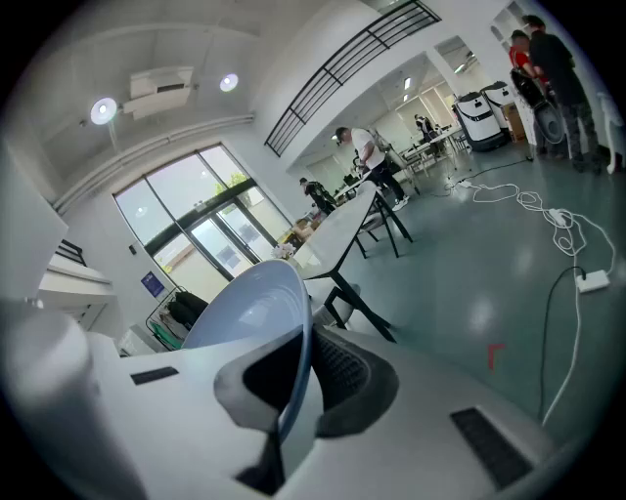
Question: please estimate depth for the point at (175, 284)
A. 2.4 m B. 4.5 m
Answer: A

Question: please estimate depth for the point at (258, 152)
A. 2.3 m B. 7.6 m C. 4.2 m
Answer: C

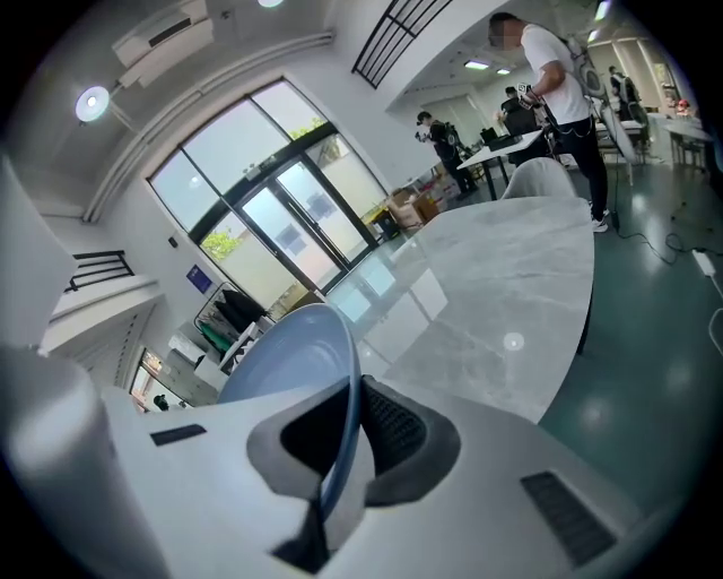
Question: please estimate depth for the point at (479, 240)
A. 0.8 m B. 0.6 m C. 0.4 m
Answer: C

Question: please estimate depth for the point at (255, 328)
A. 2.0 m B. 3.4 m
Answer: A

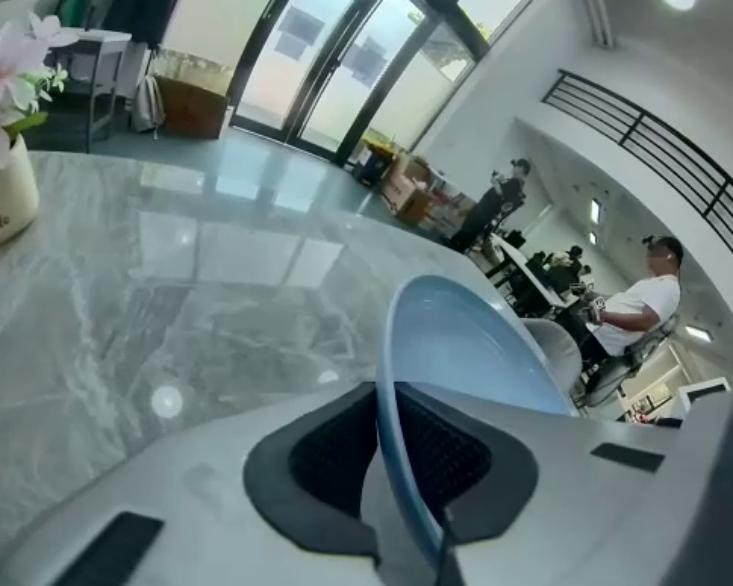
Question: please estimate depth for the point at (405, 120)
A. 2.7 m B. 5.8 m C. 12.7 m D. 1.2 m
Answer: A

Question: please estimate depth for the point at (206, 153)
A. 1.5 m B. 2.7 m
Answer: A

